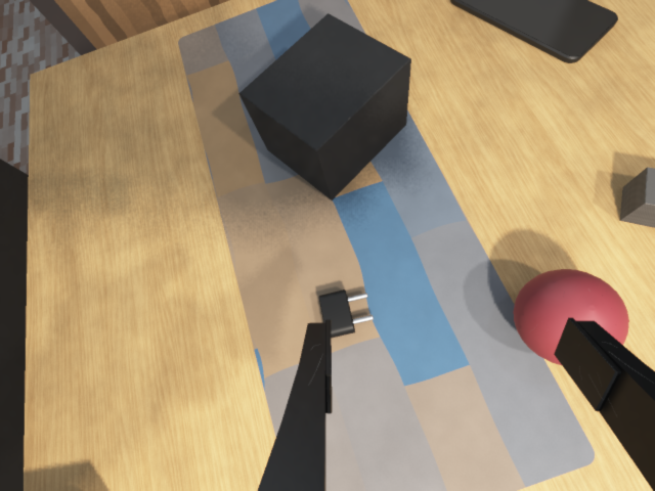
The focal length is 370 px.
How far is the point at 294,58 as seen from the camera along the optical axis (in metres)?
0.312

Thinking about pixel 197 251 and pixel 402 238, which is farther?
pixel 197 251

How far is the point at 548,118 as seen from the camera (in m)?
0.349

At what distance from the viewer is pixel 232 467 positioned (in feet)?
0.933

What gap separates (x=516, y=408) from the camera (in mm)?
270

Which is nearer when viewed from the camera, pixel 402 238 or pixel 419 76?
pixel 402 238

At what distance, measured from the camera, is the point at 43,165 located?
1.395 ft

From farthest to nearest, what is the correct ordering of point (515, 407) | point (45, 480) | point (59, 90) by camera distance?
point (59, 90) > point (45, 480) > point (515, 407)

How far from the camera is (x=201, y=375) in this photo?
1.027 ft

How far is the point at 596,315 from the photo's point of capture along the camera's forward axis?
22.3 centimetres

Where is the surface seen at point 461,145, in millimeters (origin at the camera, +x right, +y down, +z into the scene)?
(128, -96, 353)

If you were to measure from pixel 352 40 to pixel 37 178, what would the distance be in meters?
0.382

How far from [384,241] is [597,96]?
248 mm

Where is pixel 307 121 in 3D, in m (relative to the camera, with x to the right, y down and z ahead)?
(-0.016, -0.097, 0.287)

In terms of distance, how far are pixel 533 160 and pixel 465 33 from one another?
0.170 m

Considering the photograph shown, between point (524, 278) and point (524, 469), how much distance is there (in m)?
0.138

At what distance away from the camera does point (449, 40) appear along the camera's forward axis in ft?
1.311
